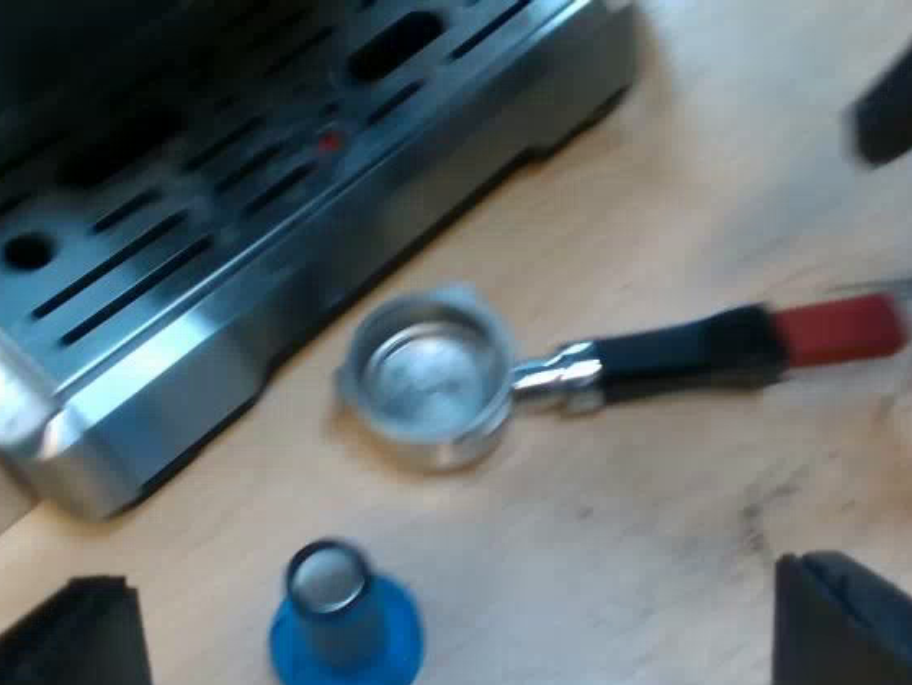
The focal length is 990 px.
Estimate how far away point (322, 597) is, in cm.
27.0
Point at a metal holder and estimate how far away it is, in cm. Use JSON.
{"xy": [427, 373], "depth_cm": 36.4}
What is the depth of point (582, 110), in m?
0.432
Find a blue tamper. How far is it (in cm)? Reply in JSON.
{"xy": [344, 630], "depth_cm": 27.6}
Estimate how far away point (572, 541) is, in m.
0.354
